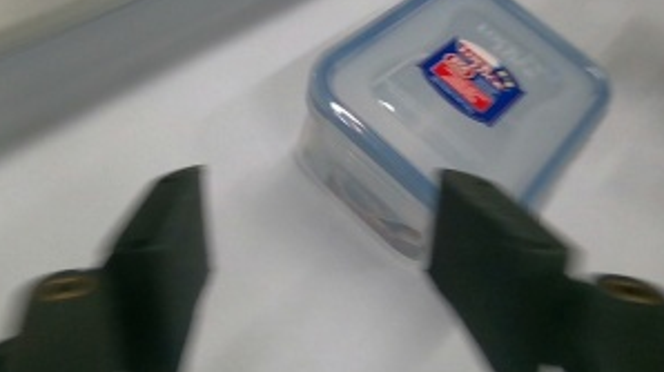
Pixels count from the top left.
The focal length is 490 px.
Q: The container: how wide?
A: 8.9 centimetres
